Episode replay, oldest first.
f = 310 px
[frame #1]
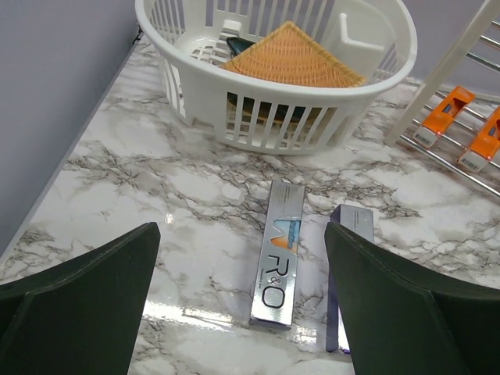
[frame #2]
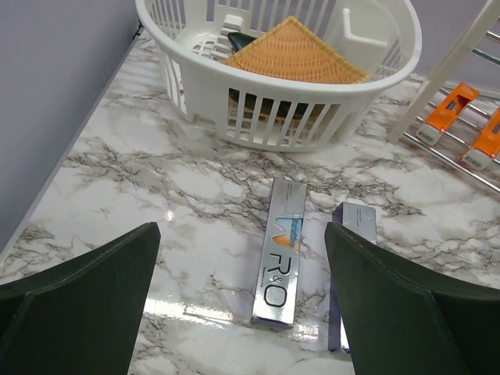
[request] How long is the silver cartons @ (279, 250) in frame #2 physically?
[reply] It's about 0.182 m long.
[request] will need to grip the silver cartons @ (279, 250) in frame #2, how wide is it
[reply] About 0.045 m, judging by the image.
